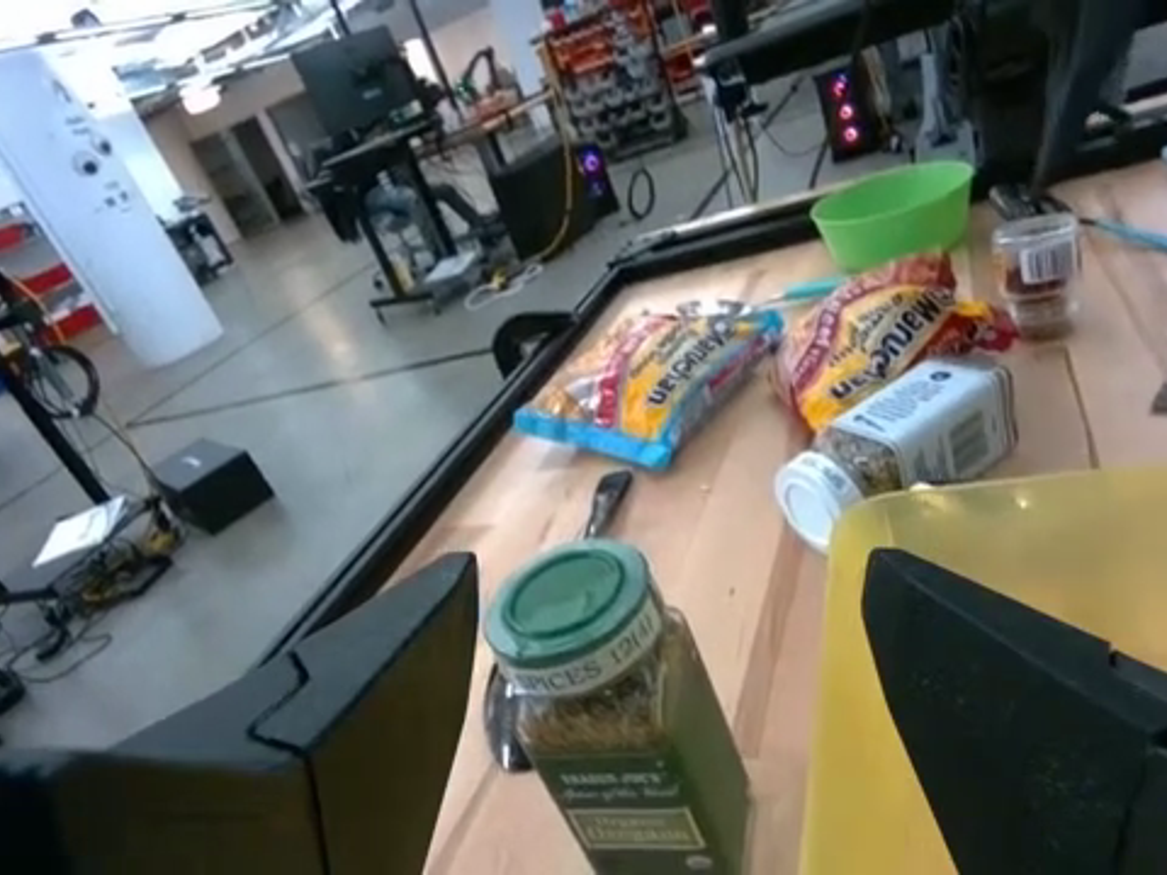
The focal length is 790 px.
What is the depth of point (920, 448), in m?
0.320
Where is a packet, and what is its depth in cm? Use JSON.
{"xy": [633, 392], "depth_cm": 46.3}
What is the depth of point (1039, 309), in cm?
42.0
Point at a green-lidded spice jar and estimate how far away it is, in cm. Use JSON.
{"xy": [623, 725], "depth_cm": 19.9}
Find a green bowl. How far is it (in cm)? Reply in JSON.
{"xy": [893, 217], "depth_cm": 55.4}
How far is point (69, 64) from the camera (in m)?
4.842
